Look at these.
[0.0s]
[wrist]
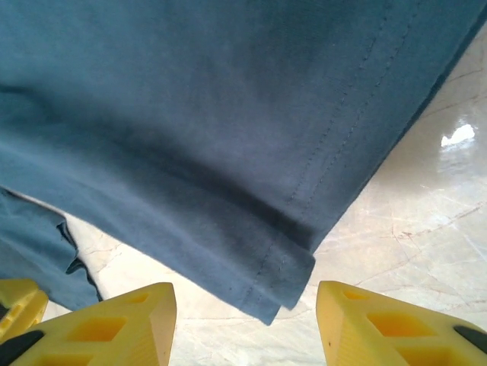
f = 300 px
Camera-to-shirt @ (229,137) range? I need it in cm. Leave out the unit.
11.7
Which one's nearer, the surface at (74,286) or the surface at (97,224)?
surface at (97,224)
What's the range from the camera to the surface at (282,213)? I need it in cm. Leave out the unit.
12.3
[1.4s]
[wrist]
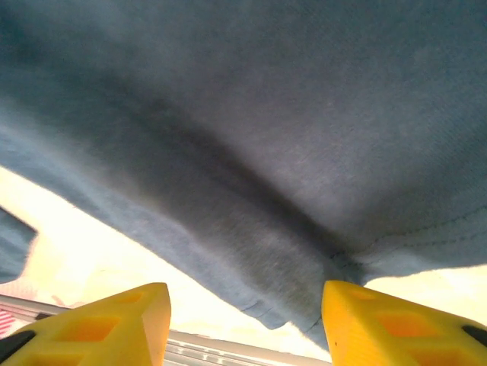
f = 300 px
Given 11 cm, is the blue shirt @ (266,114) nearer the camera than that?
yes
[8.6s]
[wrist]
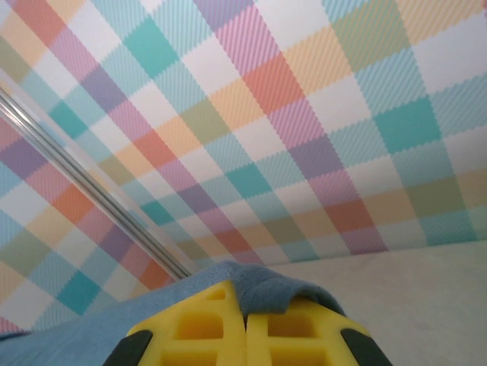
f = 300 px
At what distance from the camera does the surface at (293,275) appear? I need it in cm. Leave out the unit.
81.9
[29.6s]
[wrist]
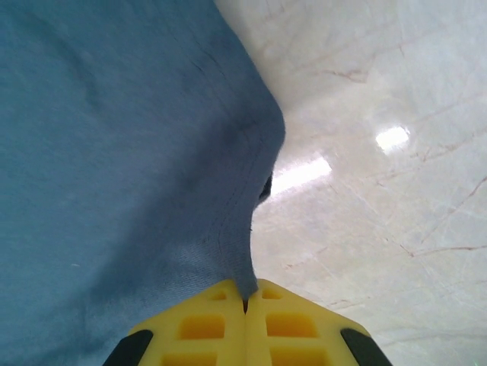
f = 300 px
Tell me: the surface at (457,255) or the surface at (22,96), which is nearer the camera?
surface at (22,96)
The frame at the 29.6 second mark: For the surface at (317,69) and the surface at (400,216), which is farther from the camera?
surface at (400,216)
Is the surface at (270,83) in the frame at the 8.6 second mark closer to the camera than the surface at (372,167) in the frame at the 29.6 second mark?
no
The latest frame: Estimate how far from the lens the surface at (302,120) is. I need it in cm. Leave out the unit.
12.6
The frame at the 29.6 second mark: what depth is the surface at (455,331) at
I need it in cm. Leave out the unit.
18.8
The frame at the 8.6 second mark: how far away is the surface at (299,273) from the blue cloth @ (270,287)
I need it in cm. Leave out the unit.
78.2
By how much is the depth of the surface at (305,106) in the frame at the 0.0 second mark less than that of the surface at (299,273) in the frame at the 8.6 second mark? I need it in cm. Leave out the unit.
71.6
